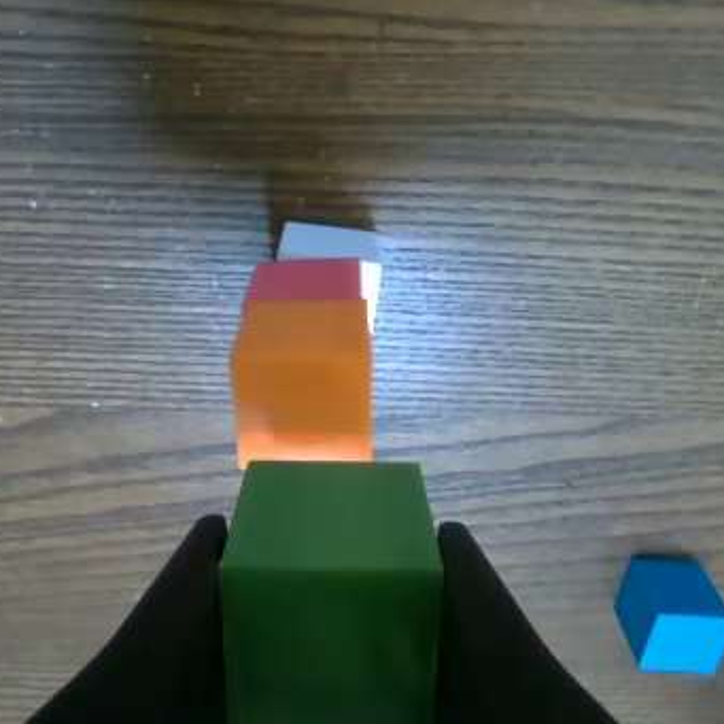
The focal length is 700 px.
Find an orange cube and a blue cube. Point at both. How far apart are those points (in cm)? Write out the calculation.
Orange cube: pixel (304, 342), depth ~ 13.1 cm
Blue cube: pixel (676, 618), depth ~ 22.2 cm
Gap in the image plane ~ 14.6 cm
Depth gap = 22.2 - 13.1 = 9.1 cm
Straight-line distance = sqrt(gap in the image plane**2 + depth gap**2) = sqrt(14.6**2 + 9.1**2) = 17.2 cm
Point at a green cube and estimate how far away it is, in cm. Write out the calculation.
Position in the image: (332, 565)
Edge pixels: (221, 592), (440, 592)
Apparent size = 440 - 221 = 219 px
True size ~ 2.6 cm
Depth = focal length * true size / apparent size = 700 * 2.6 / 219 = 8.3 cm
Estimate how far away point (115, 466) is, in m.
0.230
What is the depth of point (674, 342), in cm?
20.6
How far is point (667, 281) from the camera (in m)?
0.198
